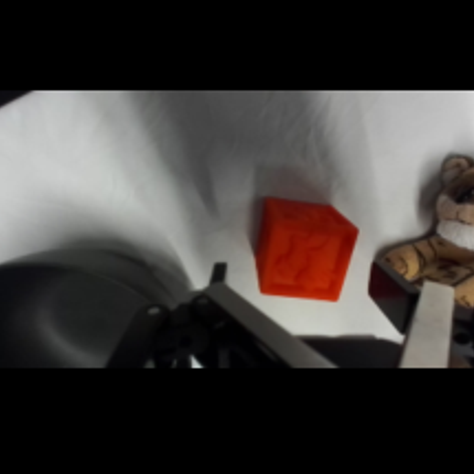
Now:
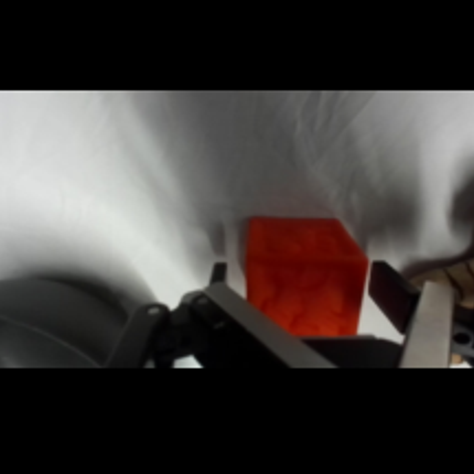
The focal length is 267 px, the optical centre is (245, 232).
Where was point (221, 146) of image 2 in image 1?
[250, 145]
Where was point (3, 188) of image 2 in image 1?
[60, 173]
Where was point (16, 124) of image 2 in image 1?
[79, 119]
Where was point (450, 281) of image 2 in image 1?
[417, 252]
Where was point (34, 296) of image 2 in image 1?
[99, 261]
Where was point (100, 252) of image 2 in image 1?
[140, 230]
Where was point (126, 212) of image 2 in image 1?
[167, 196]
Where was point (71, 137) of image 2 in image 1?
[127, 132]
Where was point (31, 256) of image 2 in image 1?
[78, 233]
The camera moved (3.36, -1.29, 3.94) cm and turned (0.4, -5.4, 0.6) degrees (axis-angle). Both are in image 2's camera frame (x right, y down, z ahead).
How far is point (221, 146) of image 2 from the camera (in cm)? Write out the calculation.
Same point in image 1: (250, 145)
Lens distortion: small
Without the rotation = (250, 145) rotated by (-0.4, 5.4, -0.6) degrees = (274, 146)
Parallax in x = 274 - 221 = 53 px
Pixels from centre = 274 - 245 = 29 px
Depth = (focal length · move right - pixels from centre · move ahead) / parallax = (267 · 3.36 - 29 · 3.94) / 53 = (897.12 - 114.26) / 53 = 782.86 / 53 = 14.8 cm
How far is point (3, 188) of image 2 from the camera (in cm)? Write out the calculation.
Same point in image 1: (60, 173)
Lens distortion: small
Without the rotation = (60, 173) rotated by (-0.4, 5.4, -0.6) degrees = (95, 180)
Parallax in x = 95 - 3 = 92 px
Pixels from centre = 95 - 245 = -150 px
Depth = (focal length · move right - pixels from centre · move ahead) / parallax = (267 · 3.36 - (-150) · 3.94) / 92 = (897.12 - (-591)) / 92 = 1488.12 / 92 = 16.2 cm
